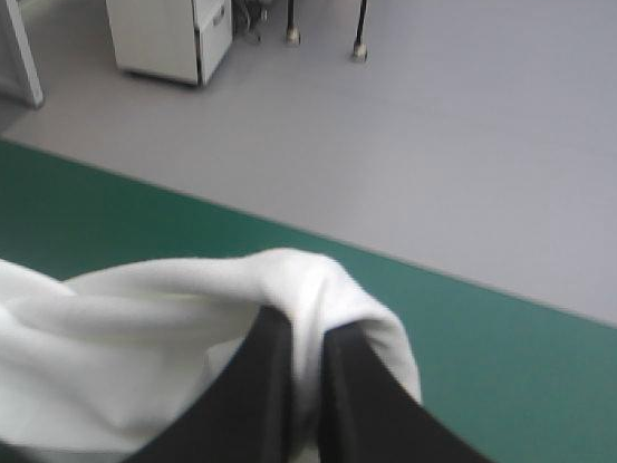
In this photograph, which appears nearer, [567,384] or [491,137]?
[567,384]

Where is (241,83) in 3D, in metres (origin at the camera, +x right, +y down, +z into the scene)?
(-0.300, -0.666, 2.432)

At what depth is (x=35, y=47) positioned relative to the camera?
8.257 ft

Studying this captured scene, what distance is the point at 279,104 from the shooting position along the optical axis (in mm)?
2333

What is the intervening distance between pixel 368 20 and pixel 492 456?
8.571 ft

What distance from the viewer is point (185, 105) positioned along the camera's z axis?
2295mm

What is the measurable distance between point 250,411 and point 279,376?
0.44 inches

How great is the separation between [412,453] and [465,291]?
0.74 m

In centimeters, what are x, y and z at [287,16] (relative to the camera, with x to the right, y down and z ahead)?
(-11.4, -115.9, 290.6)

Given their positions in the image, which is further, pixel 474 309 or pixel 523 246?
pixel 523 246

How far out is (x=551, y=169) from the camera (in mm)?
2116

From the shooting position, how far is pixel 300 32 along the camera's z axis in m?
2.76

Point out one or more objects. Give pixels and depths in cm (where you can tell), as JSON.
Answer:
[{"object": "T-shirt", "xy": [165, 334]}, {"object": "white cabinet", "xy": [165, 10], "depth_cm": 214.6}]

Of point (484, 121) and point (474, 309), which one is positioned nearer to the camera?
point (474, 309)

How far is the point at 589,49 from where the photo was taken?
2.72 m

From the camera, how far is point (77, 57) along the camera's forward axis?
2493mm

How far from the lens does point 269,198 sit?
1938mm

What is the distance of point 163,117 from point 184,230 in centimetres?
156.8
